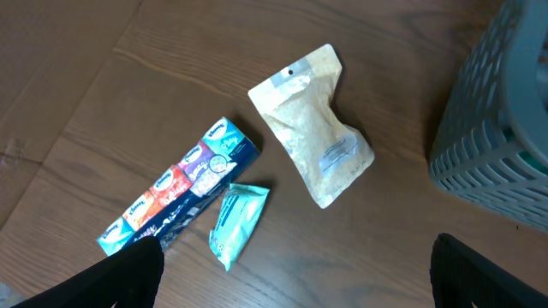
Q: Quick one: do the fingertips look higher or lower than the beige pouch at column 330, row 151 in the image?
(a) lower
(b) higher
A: (a)
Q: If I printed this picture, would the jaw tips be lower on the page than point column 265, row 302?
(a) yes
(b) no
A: (b)
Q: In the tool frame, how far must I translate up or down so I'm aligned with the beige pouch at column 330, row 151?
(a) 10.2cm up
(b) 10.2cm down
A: (b)
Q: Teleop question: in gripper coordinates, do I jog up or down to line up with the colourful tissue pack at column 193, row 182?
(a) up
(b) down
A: (b)
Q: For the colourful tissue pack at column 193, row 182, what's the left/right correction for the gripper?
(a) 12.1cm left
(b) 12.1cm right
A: (a)
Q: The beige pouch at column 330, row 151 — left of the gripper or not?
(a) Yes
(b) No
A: (b)
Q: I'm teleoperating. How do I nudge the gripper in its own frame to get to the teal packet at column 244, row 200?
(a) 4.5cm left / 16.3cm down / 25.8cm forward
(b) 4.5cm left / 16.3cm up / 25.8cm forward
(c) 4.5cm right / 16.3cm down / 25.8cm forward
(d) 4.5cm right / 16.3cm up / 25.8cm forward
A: (a)
